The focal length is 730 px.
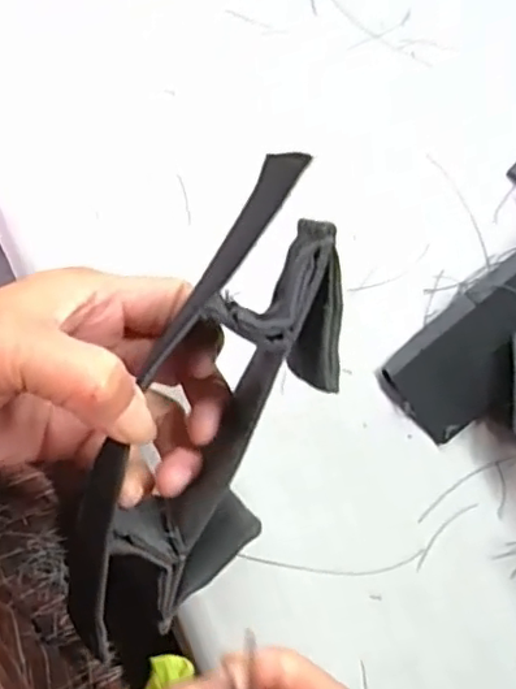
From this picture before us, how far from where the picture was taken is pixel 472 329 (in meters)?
0.344

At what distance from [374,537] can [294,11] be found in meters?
0.266

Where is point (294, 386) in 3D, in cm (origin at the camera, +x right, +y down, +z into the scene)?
(1.5, 2.1, 33.2)

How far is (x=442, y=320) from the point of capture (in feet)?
1.145

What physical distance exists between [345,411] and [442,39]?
0.671ft

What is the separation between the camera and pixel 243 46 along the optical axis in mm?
387

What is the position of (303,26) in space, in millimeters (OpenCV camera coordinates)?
(20, -156, 396)

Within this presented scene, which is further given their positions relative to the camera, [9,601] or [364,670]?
[9,601]

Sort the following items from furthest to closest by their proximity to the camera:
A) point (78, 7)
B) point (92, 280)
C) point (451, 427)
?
point (78, 7)
point (451, 427)
point (92, 280)

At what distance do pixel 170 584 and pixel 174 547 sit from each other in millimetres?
14

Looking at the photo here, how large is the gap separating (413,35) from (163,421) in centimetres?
25.2

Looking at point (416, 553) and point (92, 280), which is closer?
point (92, 280)

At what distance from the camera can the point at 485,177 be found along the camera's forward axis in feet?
1.264

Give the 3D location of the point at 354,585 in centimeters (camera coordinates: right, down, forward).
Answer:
(4.1, 10.6, 31.1)

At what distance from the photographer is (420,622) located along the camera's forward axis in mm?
308

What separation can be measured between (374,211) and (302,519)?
0.501 ft

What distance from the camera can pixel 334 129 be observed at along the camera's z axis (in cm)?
37.9

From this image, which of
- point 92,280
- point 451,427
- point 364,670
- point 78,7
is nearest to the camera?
point 92,280

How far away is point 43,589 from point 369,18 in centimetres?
33.6

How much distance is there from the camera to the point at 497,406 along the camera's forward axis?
338mm

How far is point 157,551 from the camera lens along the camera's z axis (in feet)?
0.779

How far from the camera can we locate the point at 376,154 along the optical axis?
1.245ft

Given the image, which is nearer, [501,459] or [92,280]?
[92,280]
